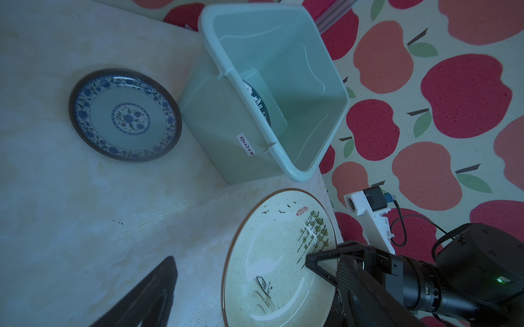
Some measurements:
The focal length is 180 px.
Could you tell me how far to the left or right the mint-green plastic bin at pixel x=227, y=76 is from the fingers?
Maybe 3.6 centimeters to the left.
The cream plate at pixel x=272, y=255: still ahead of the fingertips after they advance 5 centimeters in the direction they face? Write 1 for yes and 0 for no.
1
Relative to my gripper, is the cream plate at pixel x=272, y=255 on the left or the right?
Should be right.
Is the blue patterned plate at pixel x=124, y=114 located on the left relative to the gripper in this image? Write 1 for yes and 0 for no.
1
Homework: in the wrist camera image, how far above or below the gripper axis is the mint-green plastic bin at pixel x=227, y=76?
The mint-green plastic bin at pixel x=227, y=76 is 7.2 centimeters up.
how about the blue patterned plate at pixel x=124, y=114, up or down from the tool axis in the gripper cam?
Looks like up.
